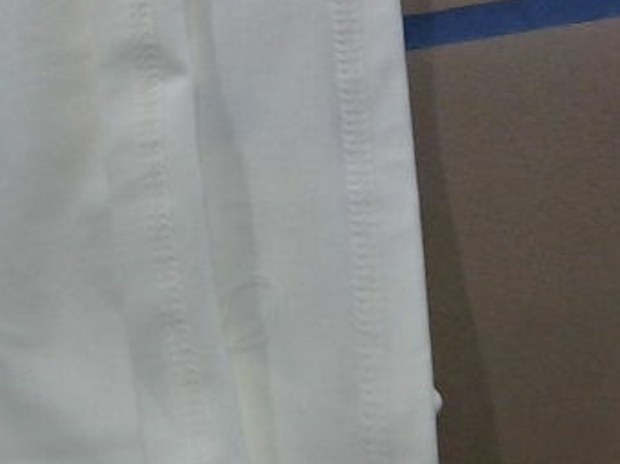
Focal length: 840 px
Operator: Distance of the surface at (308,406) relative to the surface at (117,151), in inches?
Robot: 3.6
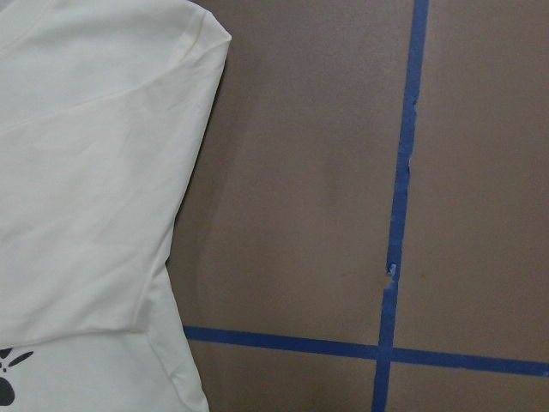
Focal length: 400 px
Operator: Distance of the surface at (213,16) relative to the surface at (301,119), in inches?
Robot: 3.8
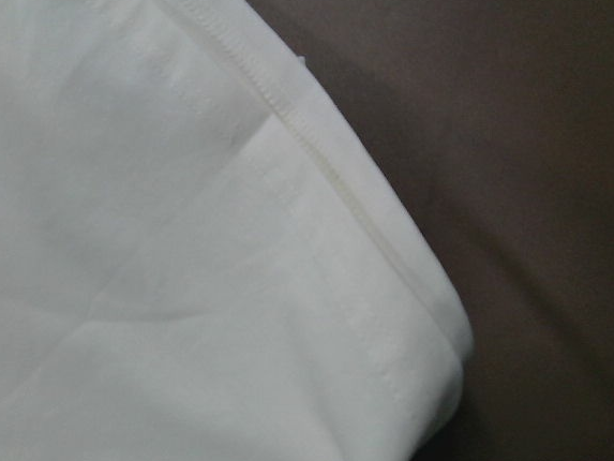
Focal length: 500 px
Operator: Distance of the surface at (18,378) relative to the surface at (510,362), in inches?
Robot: 8.0
